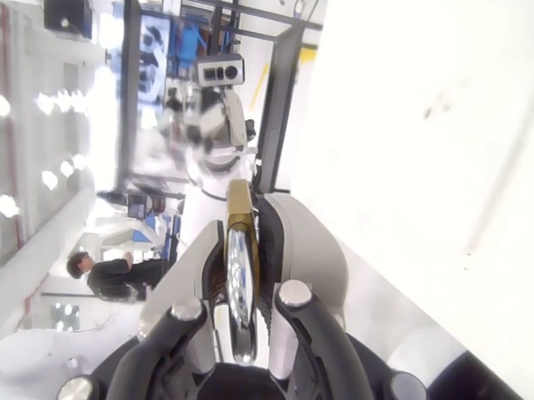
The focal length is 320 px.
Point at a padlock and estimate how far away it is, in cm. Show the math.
Pixel: (241, 242)
Endpoints: (226, 272), (258, 270)
Span in the image = √((258 − 226)² + (272 − 270)²) = 32 px
Real span ≈ 1.0 cm
Depth = focal length × real span ÷ span in the image = 320 × 1.0 ÷ 32 = 10.0 cm
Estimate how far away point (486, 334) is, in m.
0.258
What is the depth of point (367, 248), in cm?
43.3
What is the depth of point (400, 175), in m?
0.375
